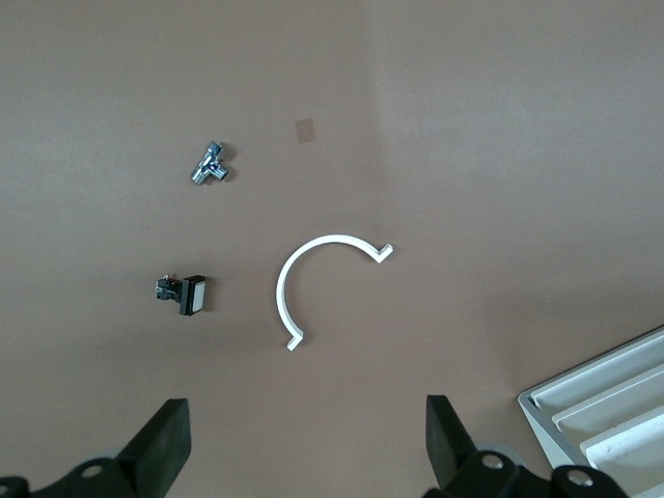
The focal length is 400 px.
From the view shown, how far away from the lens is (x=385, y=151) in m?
0.54

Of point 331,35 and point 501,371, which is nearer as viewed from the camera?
point 331,35

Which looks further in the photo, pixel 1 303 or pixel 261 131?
pixel 1 303

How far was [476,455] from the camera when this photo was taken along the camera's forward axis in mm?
108

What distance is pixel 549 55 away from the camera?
1.694ft

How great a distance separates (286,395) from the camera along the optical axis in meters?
0.59

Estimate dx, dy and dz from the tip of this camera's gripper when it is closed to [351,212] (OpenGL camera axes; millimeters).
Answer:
(32, 118, -383)

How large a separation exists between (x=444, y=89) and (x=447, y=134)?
57mm

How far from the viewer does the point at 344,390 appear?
58.4cm

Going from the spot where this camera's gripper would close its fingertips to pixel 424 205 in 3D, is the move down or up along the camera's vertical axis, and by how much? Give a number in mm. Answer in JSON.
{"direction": "up", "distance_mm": 127}

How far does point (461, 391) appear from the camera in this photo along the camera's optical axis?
1.913ft

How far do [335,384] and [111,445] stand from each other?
13.86 inches

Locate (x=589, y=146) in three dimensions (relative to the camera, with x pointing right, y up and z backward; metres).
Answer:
(0.340, 0.142, -0.532)

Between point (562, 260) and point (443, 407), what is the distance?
1.656 feet

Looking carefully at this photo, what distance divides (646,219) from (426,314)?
1.069 ft

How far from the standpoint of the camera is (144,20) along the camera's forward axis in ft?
1.68

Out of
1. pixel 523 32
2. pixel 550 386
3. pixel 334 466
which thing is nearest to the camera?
pixel 523 32

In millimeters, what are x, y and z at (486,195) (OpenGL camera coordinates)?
(204, 78, -542)

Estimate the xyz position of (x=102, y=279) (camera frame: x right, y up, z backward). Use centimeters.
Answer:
(-32.9, -3.7, -56.3)

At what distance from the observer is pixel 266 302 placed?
1.858 feet

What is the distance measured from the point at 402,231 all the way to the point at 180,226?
30.5 centimetres

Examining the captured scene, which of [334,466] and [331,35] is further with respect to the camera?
[334,466]

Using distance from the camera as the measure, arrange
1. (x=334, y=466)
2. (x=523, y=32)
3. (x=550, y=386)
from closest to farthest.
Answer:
(x=523, y=32) → (x=550, y=386) → (x=334, y=466)

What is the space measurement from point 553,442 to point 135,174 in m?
0.64

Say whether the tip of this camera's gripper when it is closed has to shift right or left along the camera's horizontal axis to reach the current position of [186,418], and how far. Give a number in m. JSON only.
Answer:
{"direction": "left", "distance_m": 0.045}

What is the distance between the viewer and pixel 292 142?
0.54 metres

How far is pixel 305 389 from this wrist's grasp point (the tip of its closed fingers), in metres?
0.44
